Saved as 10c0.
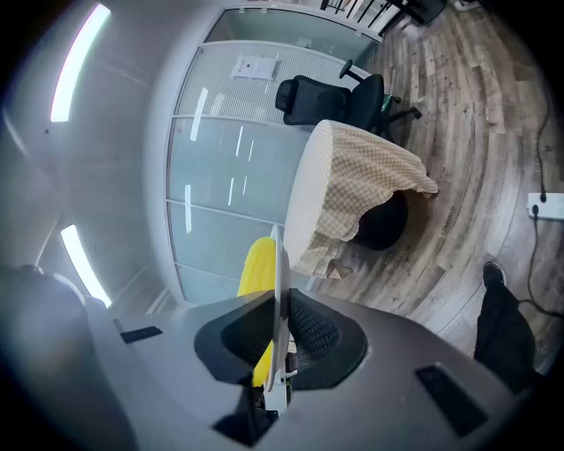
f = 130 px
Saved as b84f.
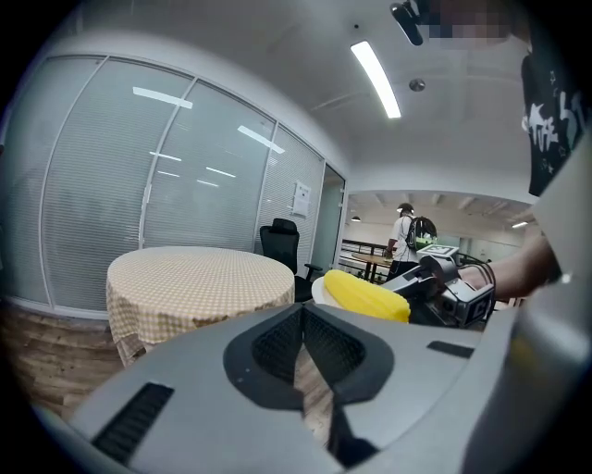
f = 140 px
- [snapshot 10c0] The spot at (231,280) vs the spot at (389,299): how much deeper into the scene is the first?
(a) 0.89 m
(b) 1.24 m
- (b)
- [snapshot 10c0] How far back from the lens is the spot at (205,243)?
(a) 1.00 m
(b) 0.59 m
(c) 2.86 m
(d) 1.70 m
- (d)
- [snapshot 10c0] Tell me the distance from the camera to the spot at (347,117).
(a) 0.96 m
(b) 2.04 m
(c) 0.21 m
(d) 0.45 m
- (a)
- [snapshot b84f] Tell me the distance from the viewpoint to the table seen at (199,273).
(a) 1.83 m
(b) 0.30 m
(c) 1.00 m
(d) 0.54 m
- (d)
